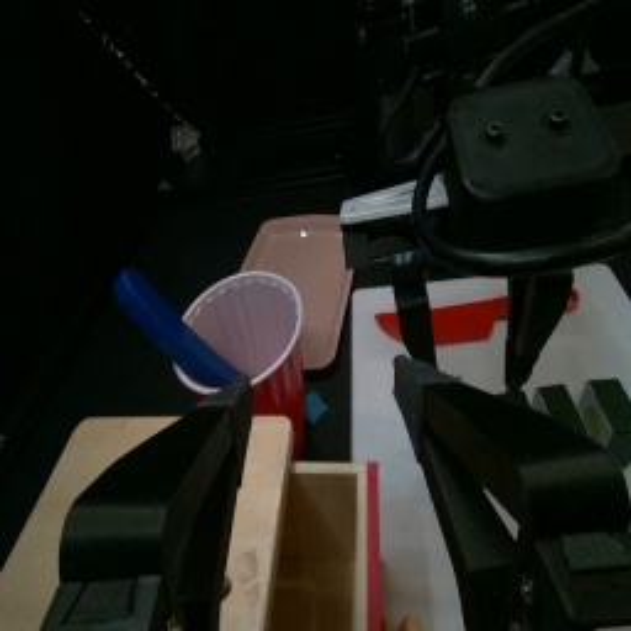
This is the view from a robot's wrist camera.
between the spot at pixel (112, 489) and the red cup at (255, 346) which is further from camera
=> red cup at (255, 346)
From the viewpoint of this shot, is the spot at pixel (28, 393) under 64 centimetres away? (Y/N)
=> Y
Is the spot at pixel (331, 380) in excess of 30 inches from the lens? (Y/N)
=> N
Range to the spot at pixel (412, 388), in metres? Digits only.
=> 0.126
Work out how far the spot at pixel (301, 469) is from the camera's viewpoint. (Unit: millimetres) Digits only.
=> 198
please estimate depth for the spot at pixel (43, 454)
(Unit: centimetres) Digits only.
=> 35.6
